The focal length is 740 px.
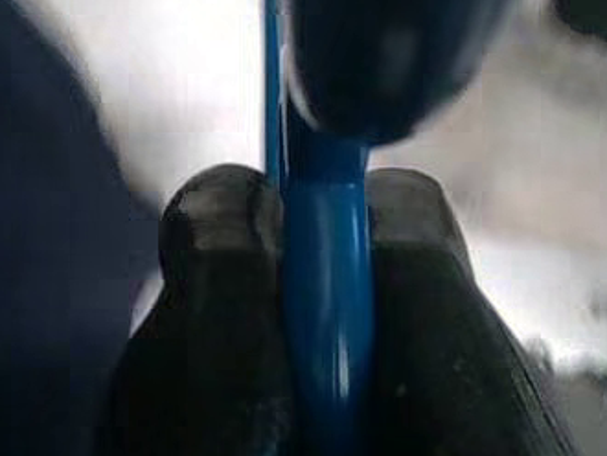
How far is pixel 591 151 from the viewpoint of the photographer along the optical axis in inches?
26.52

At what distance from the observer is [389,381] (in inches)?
2.57

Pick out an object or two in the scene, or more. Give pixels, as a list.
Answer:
- blue hanger [324, 274]

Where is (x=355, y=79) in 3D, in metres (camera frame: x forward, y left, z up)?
(0.071, -0.005, 0.014)

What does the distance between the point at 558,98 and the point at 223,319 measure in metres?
0.658

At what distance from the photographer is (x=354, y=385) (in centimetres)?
6.6

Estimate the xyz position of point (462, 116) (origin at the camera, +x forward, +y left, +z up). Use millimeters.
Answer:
(658, -139, 99)

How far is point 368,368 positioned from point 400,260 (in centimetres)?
1.4

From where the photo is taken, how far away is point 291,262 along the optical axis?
71 millimetres

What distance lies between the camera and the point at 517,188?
665 millimetres

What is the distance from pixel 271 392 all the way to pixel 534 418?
0.021 meters

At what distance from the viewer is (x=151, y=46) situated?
0.634 metres

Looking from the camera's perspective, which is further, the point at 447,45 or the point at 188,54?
the point at 188,54

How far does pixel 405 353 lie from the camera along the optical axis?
6.6 centimetres

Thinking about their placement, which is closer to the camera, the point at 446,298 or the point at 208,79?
the point at 446,298

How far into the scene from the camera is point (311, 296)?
69mm

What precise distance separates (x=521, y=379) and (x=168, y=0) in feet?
2.051
